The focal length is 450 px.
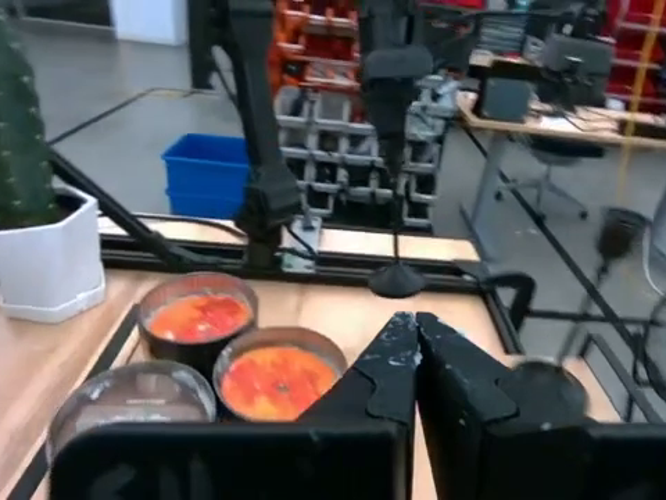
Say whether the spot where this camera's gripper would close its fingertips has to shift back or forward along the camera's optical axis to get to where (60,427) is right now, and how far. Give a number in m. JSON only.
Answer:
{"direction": "forward", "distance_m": 0.120}

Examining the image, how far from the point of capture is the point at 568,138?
2.158m

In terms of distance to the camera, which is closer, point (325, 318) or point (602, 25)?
point (325, 318)

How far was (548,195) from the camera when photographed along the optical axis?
335.1 centimetres

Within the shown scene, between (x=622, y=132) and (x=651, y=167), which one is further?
(x=651, y=167)

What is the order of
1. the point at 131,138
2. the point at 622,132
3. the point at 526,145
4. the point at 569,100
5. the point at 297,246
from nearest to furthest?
the point at 297,246 < the point at 622,132 < the point at 569,100 < the point at 526,145 < the point at 131,138

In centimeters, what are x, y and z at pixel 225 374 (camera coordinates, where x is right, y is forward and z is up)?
(-6.2, 26.7, -7.2)

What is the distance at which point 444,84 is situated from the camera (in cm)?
212.1

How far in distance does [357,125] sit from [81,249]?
5.751 ft

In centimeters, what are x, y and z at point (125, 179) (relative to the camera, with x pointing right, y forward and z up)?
(-131.6, 297.5, 44.7)

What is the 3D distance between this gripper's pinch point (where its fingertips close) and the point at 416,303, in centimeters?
61.3

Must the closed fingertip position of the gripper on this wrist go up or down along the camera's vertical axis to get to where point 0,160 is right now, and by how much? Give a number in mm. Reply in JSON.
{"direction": "up", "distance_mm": 120}

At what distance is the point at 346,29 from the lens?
207.6cm

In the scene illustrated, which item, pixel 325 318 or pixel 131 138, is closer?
pixel 325 318

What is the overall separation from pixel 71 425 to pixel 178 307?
0.360ft

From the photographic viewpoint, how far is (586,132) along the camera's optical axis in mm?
2142

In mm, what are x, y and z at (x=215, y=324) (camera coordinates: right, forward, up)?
(-80, 318, -51)

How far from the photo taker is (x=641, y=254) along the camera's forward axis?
2655mm

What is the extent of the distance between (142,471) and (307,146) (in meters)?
2.309

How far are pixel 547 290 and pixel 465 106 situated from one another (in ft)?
3.404

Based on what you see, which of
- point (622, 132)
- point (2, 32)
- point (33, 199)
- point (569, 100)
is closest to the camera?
point (2, 32)

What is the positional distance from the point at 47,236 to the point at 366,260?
0.454 m

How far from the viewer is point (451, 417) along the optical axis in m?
0.071

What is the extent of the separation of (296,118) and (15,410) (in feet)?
6.222

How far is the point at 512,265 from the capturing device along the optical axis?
7.977ft

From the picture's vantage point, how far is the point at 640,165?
12.385 feet

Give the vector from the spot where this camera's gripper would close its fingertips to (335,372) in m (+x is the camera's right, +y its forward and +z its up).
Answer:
(-0.017, 0.169, -0.056)
